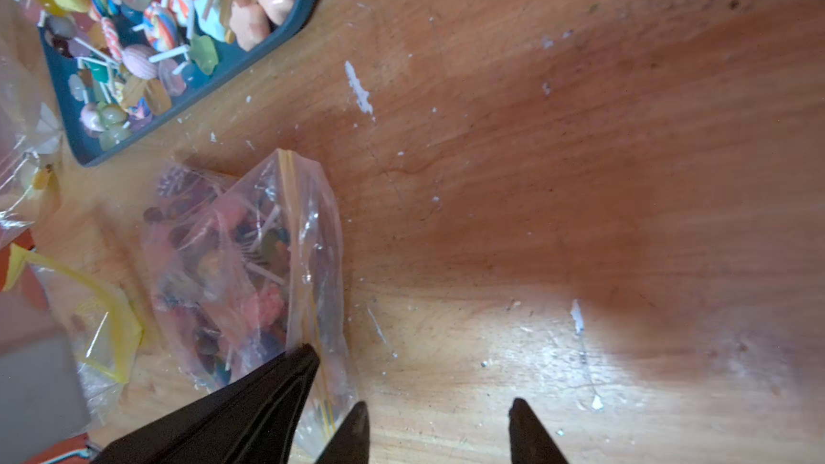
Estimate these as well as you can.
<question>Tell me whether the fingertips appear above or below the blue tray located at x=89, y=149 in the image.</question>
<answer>below</answer>
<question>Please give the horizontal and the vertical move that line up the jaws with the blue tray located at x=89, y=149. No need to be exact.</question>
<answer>14 inches left, then 1 inch up</answer>
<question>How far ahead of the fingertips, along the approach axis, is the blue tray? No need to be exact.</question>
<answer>10 inches</answer>
